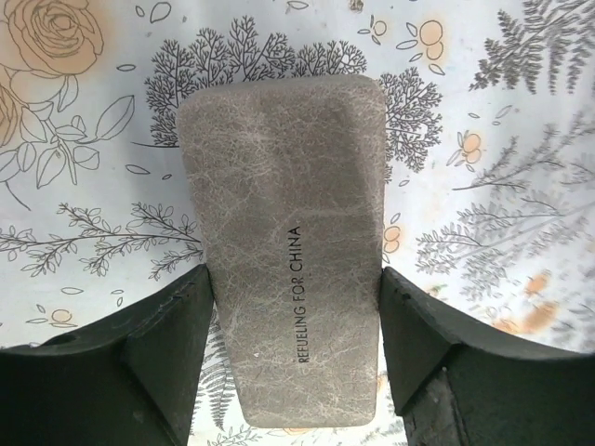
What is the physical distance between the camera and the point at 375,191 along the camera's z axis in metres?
0.120

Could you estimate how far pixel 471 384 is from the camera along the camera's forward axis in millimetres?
66

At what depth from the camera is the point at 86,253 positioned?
0.495 feet

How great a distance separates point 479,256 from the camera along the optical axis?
224 millimetres

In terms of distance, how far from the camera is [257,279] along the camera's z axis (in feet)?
0.443

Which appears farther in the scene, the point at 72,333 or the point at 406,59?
the point at 406,59

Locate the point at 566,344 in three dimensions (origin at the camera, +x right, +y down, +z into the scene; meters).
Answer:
(0.227, 0.100, 0.303)

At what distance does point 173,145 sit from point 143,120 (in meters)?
0.014

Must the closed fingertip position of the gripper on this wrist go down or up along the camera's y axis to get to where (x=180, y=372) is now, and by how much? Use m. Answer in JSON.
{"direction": "down", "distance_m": 0.023}

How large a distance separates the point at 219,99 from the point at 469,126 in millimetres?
131

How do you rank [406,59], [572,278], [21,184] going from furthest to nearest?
1. [572,278]
2. [406,59]
3. [21,184]

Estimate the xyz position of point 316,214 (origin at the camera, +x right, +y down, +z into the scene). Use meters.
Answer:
(0.006, -0.004, 0.123)

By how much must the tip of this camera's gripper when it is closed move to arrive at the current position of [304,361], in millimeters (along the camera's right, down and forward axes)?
(4, 38, 5)

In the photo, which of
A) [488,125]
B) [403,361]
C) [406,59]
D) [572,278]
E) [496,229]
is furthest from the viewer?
[572,278]

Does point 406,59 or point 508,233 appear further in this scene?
point 508,233

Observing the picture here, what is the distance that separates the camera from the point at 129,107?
0.132 m

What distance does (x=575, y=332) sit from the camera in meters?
0.299

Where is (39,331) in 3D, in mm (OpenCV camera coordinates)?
(-115, 47, 160)

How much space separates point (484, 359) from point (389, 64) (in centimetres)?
13.1

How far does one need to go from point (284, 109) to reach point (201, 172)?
0.033 metres

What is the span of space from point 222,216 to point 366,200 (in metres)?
0.049

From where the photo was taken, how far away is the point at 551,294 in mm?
265

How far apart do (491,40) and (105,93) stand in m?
0.165

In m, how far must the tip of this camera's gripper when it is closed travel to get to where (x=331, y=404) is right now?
0.067

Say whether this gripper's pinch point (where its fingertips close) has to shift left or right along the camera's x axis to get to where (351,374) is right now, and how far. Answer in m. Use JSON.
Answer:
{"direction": "right", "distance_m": 0.025}

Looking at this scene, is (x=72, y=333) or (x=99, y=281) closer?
(x=72, y=333)

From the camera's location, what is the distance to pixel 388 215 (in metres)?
0.189
